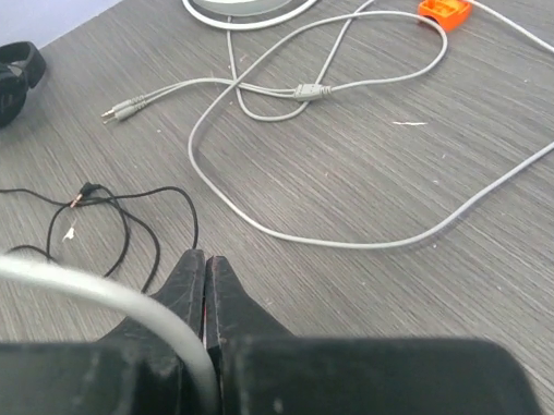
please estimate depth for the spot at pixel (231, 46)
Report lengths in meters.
0.497 m
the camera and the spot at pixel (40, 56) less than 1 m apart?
yes
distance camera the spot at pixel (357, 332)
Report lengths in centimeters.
29.8 cm
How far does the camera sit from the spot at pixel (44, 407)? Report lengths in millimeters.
30 mm
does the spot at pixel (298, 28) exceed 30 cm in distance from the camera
yes
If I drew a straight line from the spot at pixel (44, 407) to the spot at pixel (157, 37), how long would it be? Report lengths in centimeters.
56.4 cm
